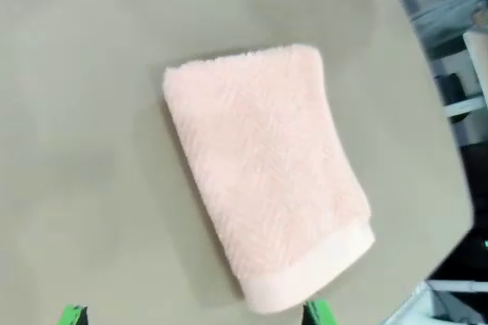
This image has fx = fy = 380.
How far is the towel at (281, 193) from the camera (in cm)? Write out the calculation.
Actual size ≈ 25.6 cm
Edges: (236, 56), (314, 293)
Size in the image = √((314 - 236)² + (293 - 56)²) = 250 px
Depth = focal length × actual size / size in the image = 380 × 25.6 / 250 = 38.9 cm
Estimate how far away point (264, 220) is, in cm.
37.2
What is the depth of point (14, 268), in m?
0.30
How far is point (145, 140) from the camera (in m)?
0.38
